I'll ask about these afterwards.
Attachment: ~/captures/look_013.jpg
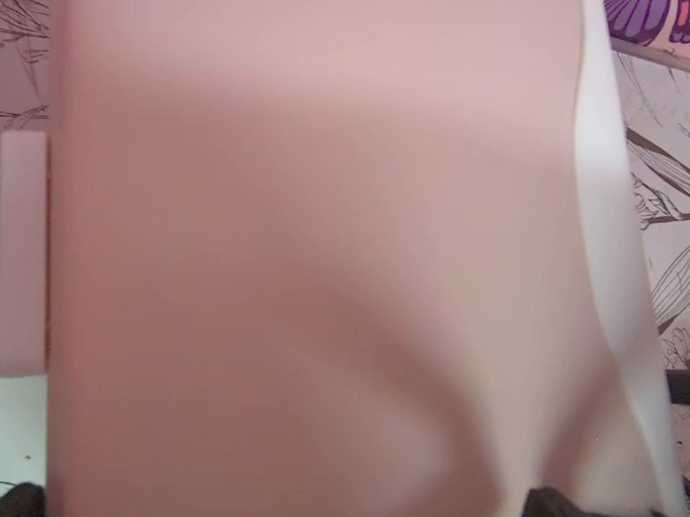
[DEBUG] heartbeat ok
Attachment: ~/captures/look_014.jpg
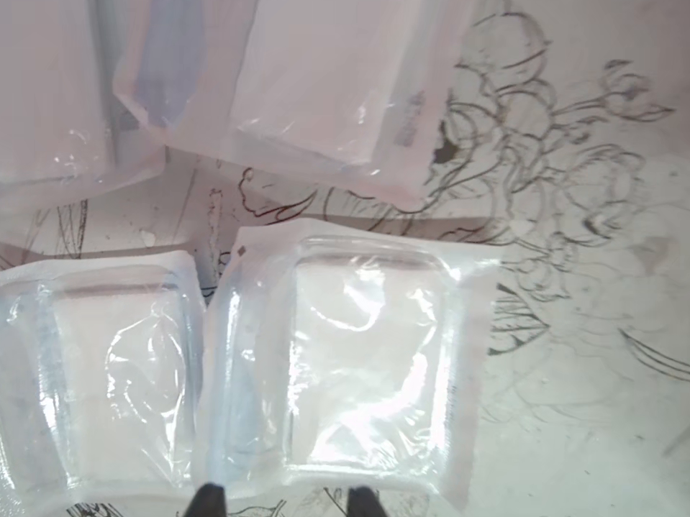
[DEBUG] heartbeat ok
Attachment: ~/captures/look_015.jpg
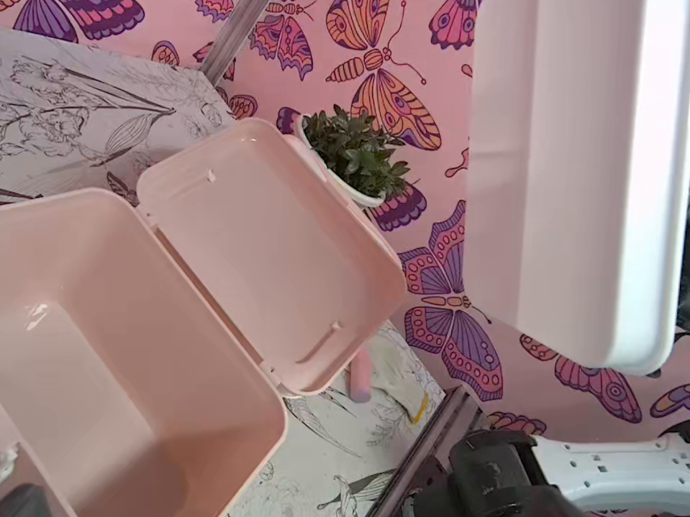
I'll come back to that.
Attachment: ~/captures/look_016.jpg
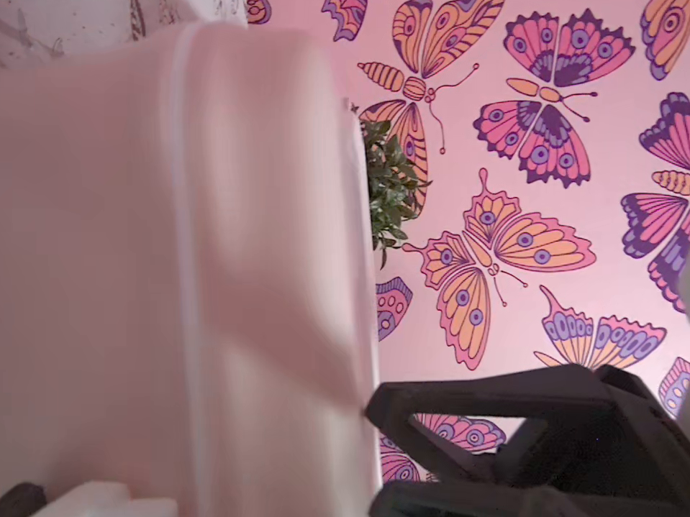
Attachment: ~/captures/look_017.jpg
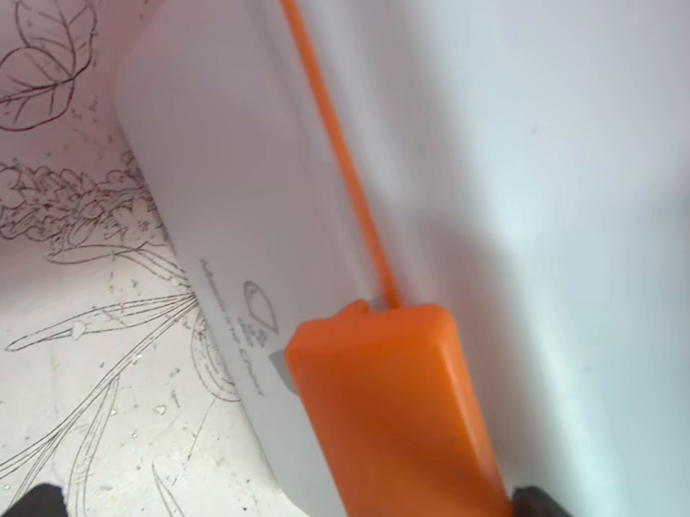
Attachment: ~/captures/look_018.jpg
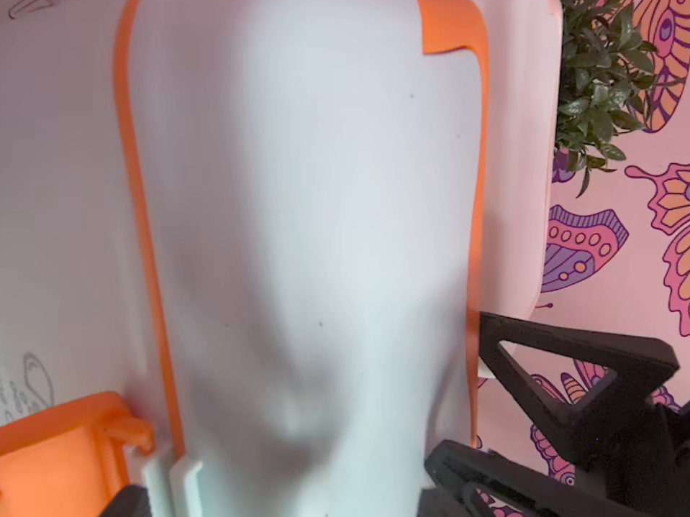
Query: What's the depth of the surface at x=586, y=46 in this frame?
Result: 39.9 cm
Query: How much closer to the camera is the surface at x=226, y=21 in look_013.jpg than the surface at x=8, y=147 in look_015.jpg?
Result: 37.7 cm
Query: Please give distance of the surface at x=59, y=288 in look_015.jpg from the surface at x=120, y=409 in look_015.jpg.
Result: 11.0 cm
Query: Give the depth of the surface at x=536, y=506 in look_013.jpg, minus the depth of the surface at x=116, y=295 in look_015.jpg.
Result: -27.8 cm
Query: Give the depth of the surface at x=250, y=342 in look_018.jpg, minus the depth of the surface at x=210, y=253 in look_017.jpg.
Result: -7.5 cm
